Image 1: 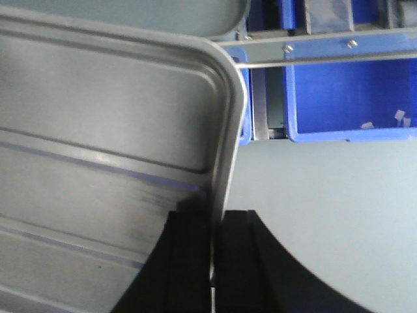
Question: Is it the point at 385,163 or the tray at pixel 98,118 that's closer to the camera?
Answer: The tray at pixel 98,118

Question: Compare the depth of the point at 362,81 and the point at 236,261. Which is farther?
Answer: The point at 362,81

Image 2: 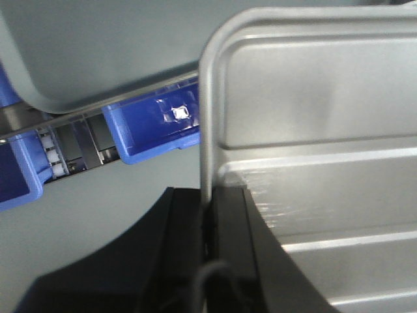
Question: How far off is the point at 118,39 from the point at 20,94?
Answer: ~3.3 inches

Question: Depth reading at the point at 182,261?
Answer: ~2.9 inches

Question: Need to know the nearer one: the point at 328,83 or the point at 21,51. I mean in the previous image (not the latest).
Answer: The point at 21,51

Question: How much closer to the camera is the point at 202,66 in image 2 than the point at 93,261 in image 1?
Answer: 1.9 inches

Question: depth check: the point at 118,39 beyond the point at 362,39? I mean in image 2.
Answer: Yes

